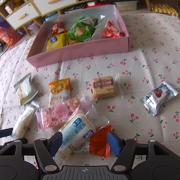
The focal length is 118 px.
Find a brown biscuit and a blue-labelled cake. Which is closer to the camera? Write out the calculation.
Brown biscuit: at (104, 88), depth: about 19.4 cm
Blue-labelled cake: at (75, 135), depth: about 17.0 cm
Compare the depths: 17.0 < 19.4
Closer: blue-labelled cake
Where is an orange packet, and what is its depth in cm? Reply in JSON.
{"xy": [101, 141], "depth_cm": 17.0}
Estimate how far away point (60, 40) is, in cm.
27.3
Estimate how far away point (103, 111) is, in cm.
20.1
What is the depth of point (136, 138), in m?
0.169
